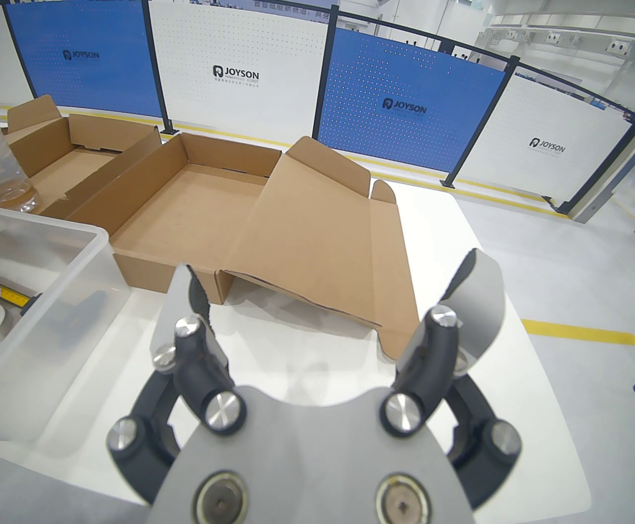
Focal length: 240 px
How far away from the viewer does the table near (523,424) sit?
25.5cm
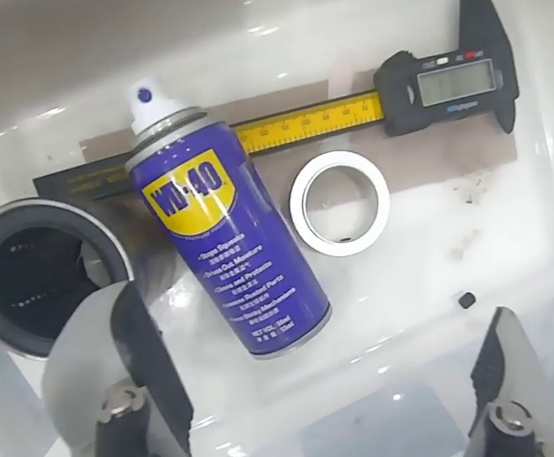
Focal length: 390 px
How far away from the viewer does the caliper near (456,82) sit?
19.1cm
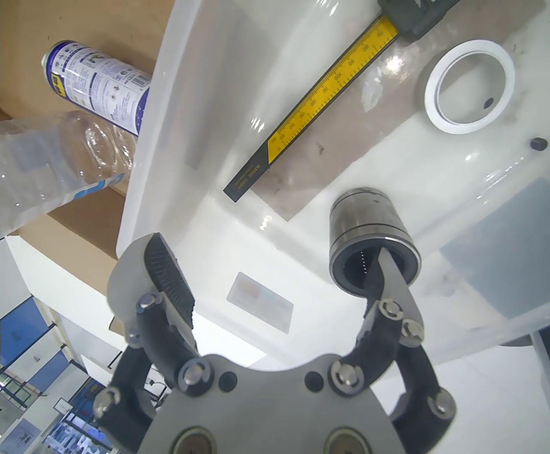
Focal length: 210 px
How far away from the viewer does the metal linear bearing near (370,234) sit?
11.3cm
